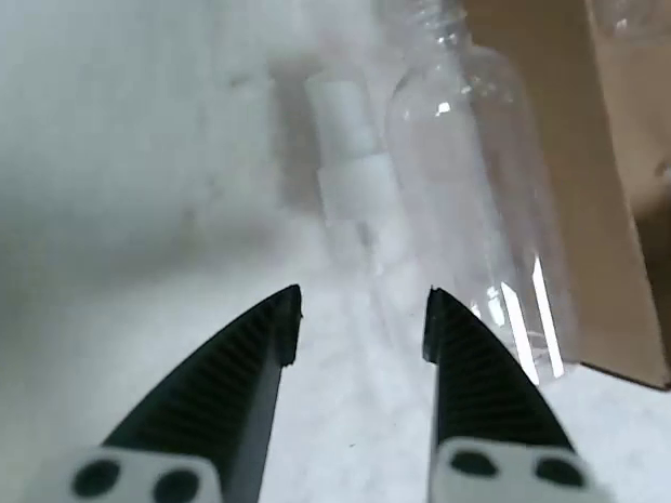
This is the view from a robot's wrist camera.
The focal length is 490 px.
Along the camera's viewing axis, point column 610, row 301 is 15.0cm out.
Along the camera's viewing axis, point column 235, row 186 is 15.2cm out.
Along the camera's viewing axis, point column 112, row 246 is 14.0cm out.
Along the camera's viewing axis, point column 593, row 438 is 21.0cm out.
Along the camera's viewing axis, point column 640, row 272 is 13.5cm out.
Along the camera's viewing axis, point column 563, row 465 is 7.6cm out.
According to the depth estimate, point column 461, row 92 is 17.9cm from the camera.
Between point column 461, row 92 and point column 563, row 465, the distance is 13.8cm.
